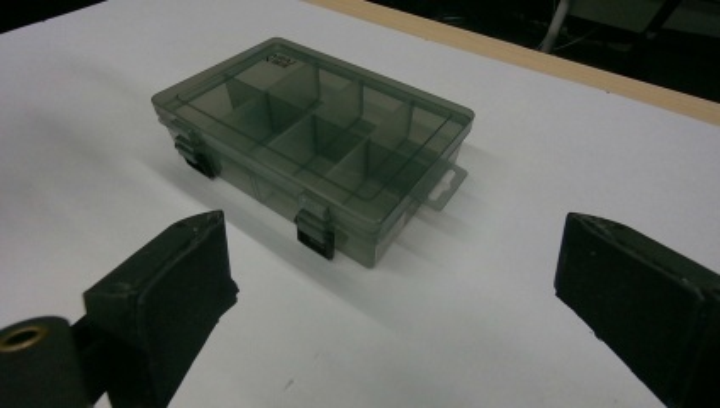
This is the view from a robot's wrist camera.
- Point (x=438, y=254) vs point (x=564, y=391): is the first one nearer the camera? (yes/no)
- no
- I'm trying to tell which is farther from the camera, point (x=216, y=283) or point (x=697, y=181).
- point (x=697, y=181)
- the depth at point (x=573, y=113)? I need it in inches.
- approximately 13.4 inches
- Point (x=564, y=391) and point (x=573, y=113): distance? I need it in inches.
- approximately 10.0 inches
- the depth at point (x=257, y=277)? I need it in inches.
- approximately 9.0 inches
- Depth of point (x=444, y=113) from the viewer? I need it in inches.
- approximately 10.8 inches
